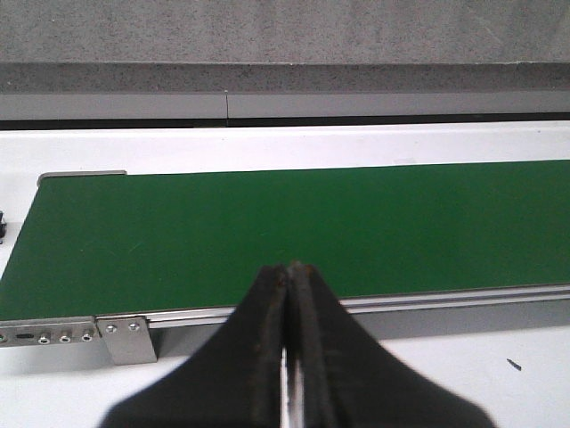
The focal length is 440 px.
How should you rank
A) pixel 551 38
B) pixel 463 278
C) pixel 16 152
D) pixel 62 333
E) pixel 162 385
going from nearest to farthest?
pixel 162 385 → pixel 62 333 → pixel 463 278 → pixel 16 152 → pixel 551 38

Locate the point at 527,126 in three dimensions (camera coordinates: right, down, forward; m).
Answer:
(0.348, -0.098, 0.634)

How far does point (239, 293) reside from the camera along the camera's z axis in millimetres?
331

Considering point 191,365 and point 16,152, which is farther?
point 16,152

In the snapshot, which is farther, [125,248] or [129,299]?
[125,248]

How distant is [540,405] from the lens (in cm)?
35.2

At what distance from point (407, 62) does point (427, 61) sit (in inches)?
1.04

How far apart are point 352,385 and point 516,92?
0.644 meters

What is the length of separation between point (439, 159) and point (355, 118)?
4.98 inches

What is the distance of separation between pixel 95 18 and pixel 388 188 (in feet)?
1.481

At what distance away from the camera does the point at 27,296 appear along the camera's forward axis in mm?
319

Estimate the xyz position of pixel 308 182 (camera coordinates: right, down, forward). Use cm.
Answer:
(2.2, -1.1, 42.4)

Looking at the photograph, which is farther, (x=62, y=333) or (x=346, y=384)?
(x=62, y=333)

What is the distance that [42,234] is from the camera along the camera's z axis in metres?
0.361

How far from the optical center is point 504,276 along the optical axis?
0.355 metres

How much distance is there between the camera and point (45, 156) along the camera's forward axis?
0.528 meters

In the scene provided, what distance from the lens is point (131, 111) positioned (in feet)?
1.866

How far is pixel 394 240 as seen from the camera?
377mm

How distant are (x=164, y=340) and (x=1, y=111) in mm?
383

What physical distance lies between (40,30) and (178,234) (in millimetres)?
372

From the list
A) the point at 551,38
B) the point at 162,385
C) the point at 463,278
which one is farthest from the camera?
the point at 551,38

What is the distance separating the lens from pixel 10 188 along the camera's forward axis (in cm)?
48.8

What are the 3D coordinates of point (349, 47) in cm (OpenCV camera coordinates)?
(8.3, -19.1, 57.4)
